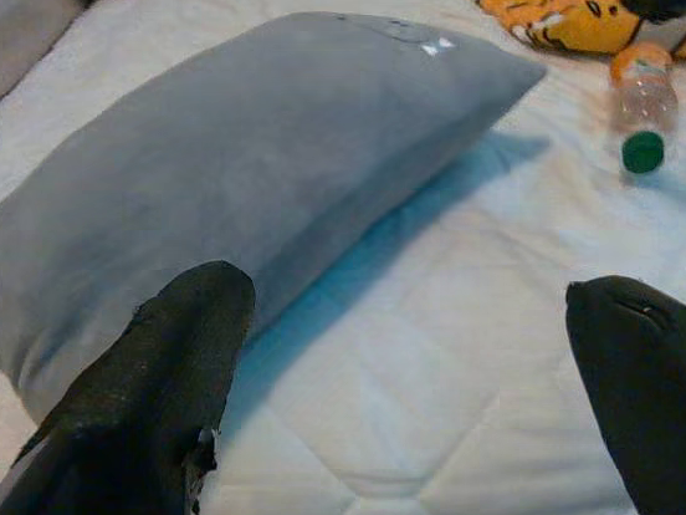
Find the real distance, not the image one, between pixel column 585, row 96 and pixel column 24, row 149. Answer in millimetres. 671 millimetres
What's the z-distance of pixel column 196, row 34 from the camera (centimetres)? 82 centimetres
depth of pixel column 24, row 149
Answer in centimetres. 66 centimetres
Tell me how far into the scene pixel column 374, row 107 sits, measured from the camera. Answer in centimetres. 33 centimetres
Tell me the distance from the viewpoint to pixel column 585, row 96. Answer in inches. 19 inches
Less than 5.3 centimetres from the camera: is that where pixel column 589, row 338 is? No
